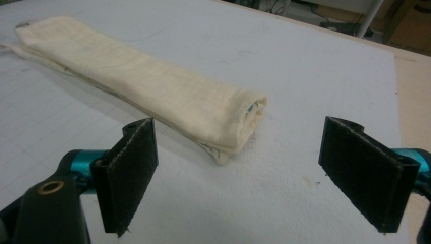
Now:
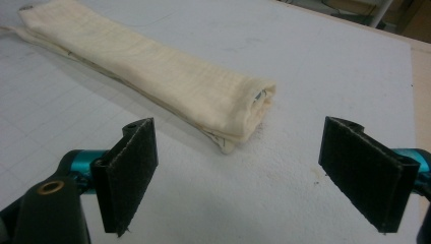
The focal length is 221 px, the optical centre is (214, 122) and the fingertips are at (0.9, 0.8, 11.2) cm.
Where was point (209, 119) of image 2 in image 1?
[203, 131]
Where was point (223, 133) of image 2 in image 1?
[217, 145]
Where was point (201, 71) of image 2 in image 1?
[195, 84]
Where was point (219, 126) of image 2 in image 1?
[213, 138]
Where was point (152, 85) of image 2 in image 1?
[148, 100]
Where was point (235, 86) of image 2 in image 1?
[228, 99]
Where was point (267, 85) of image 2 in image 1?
[259, 97]
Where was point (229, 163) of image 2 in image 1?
[223, 173]
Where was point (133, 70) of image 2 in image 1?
[129, 85]
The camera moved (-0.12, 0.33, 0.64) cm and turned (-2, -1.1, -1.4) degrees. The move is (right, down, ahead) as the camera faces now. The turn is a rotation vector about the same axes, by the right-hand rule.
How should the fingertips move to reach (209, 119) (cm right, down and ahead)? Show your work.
In image 1: (203, 131)
Lens distortion: small
Without the rotation = (203, 131) rotated by (2, 1.1, 1.4) degrees = (207, 123)
Parallax in y = 123 − 119 = 4 px, too small to triangulate
Depth ≈ 16.9 cm
Right of the camera = (x − centre x) × depth / focal length = (209 − 214) × 16.9 / 221 = -0.4 cm
Down from the camera = (y − centre y) × depth / focal length = (119 − 122) × 16.9 / 221 = -0.2 cm
From the fingertips = (right, down, depth) − fingertips = (-0.4, -0.2, 16.9) − (0.9, 0.8, 11.2) = (-1.3, -1.0, 5.7) cm
If I closed now, would that point be between the fingertips? no
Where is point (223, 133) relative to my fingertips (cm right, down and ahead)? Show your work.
In image 1: (217, 145)
Lens distortion: small
Without the rotation = (217, 145) rotated by (2, 1.1, 1.4) degrees = (221, 137)
Parallax in y = 137 − 133 = 4 px, too small to triangulate
Depth ≈ 16.5 cm
Right of the camera = (x − centre x) × depth / focal length = (223 − 214) × 16.5 / 221 = 0.7 cm
Down from the camera = (y − centre y) × depth / focal length = (133 − 122) × 16.5 / 221 = 0.8 cm
From the fingertips = (right, down, depth) − fingertips = (0.7, 0.8, 16.5) − (0.9, 0.8, 11.2) = (-0.2, 0.0, 5.3) cm
If I closed now, would that point be between the fingertips? no
